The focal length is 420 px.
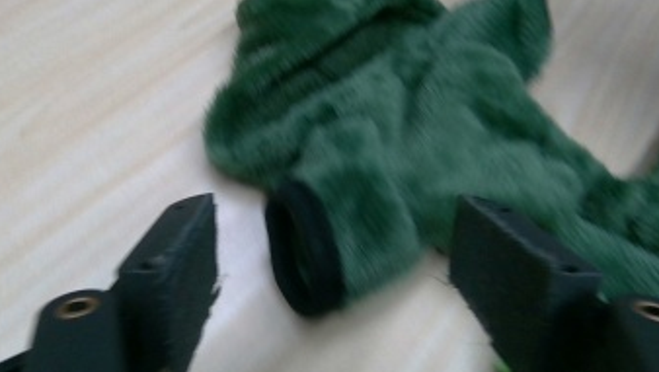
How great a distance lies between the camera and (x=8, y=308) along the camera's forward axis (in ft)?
0.48

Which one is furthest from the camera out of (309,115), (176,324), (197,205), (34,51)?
(34,51)

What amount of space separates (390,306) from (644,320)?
11.1cm

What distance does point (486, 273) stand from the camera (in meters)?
0.09

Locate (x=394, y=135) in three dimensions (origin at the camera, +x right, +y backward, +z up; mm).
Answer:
(25, -168, 20)

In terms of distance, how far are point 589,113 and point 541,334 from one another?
0.21m

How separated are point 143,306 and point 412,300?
126 millimetres

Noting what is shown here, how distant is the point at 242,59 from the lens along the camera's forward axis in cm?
20.6

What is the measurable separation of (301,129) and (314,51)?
0.133 ft

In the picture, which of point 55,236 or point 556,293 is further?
point 55,236

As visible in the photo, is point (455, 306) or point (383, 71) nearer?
point (455, 306)

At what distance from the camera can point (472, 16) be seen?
0.620ft

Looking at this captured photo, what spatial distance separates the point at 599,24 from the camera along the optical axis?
285 millimetres

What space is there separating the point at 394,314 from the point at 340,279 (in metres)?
0.04

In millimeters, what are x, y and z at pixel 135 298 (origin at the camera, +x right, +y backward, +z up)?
(-32, -66, -18)

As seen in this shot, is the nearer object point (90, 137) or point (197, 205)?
point (197, 205)

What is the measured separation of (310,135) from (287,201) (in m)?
0.04

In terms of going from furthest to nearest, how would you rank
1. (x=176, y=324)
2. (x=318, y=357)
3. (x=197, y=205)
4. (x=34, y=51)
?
(x=34, y=51) > (x=318, y=357) > (x=197, y=205) > (x=176, y=324)

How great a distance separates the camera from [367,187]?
0.15m

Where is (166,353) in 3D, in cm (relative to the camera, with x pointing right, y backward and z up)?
(-2.7, -6.8, -2.8)

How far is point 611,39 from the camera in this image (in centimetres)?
27.8

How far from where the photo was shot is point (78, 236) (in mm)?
165

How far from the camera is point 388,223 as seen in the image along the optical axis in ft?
0.50
